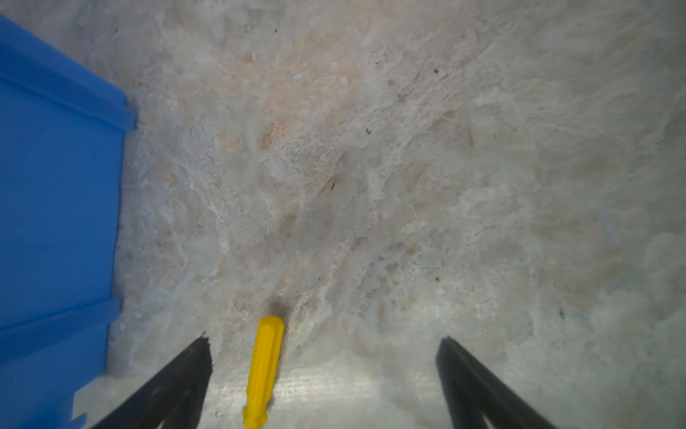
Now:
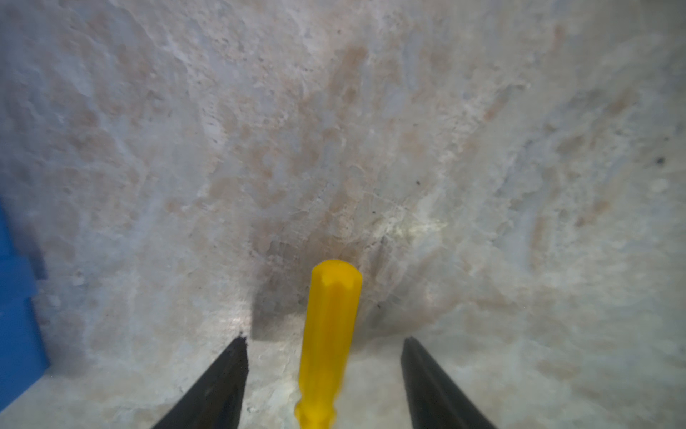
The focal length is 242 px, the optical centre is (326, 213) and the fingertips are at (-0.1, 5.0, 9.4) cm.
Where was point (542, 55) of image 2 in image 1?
[374, 225]
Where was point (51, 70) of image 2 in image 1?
[157, 211]
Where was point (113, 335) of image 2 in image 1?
[148, 351]
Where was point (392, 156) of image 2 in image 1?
[306, 264]
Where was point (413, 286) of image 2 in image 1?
[317, 336]
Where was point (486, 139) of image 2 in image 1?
[351, 260]
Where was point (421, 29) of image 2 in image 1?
[320, 210]
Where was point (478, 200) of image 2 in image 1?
[349, 290]
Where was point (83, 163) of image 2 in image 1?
[159, 253]
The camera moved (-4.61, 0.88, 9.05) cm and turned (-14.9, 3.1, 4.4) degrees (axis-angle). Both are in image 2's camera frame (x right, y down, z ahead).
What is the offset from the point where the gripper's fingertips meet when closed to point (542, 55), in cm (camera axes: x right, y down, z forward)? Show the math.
Match in image 1: (374, 225)
Lens distortion: small
Corrected for the turn = (374, 225) rotated by (14.9, -3.1, -4.4) degrees = (360, 158)
Disparity in x = 360 - 542 = -182 px
Pixels from centre = 360 - 326 = 34 px
Depth = (focal length · move right - pixels from centre · move ahead) / disparity = (242 · (-4.61) - 34 · 9.05) / (-182) = (-1115.62 - 307.7) / (-182) = -1423.32 / (-182) = 7.8 cm
Right of the camera ≈ 7.0 cm
Down from the camera ≈ -4.8 cm
Offset = (right, down, depth) - fingertips = (7.0, -4.8, 7.8) - (-0.1, 5.0, 9.4) = (7.1, -9.8, -1.6) cm
If I closed now, would that point be between the fingertips? no
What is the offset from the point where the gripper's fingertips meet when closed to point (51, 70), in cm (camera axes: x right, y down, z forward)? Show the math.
Match in image 1: (157, 211)
Lens distortion: small, but non-square pixels can throw off triangulation
Depth by eye ≈ 8.4 cm
Right of the camera ≈ -9.6 cm
Down from the camera ≈ -4.7 cm
Offset = (right, down, depth) - fingertips = (-9.6, -4.7, 8.4) - (-0.1, 5.0, 9.4) = (-9.5, -9.7, -1.0) cm
If I closed now, would that point be between the fingertips? no
